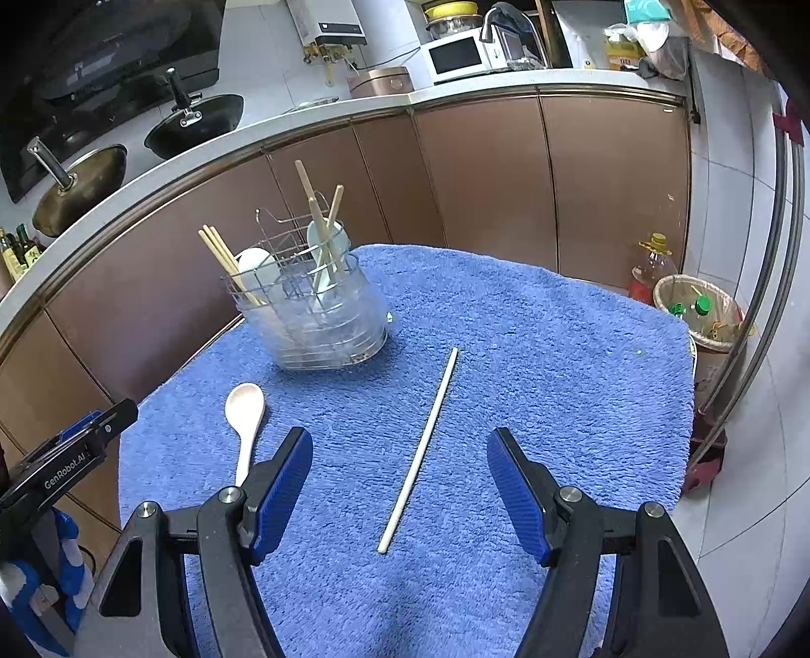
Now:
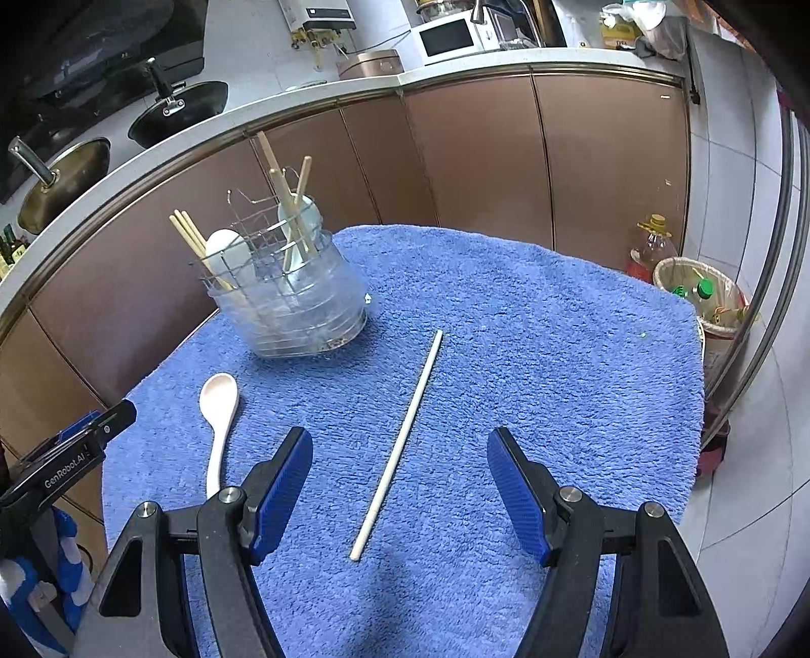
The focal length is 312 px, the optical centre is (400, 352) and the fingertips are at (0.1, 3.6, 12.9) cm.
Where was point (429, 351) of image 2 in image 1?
[445, 366]
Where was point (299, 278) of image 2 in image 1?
[328, 297]
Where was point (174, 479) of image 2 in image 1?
[198, 482]
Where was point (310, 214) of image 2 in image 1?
[340, 239]
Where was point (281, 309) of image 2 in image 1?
[310, 325]
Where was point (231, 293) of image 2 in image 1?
[260, 308]
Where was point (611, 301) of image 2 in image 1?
[610, 321]
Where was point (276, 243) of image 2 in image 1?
[303, 262]
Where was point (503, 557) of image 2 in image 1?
[515, 546]
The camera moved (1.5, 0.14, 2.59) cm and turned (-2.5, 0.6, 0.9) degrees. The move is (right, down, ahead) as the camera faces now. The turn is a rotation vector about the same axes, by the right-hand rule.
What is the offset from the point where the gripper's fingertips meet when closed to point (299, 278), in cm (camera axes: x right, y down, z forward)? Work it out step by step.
Match in image 1: (328, 297)
Lens distortion: too large to triangulate
Depth by eye ≈ 23.5 cm
Right of the camera ≈ -8.1 cm
Down from the camera ≈ -5.9 cm
Offset = (right, down, depth) - fingertips = (-8.1, -5.9, 23.5) - (0.1, 3.6, 12.9) = (-8.2, -9.5, 10.6) cm
Between the fingers? no
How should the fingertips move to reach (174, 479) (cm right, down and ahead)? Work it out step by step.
Match in image 1: (198, 482)
Lens distortion: too large to triangulate
Depth by eye ≈ 22.7 cm
Right of the camera ≈ -22.3 cm
Down from the camera ≈ 12.6 cm
Offset = (right, down, depth) - fingertips = (-22.3, 12.6, 22.7) - (0.1, 3.6, 12.9) = (-22.4, 9.0, 9.8) cm
Between the fingers? no
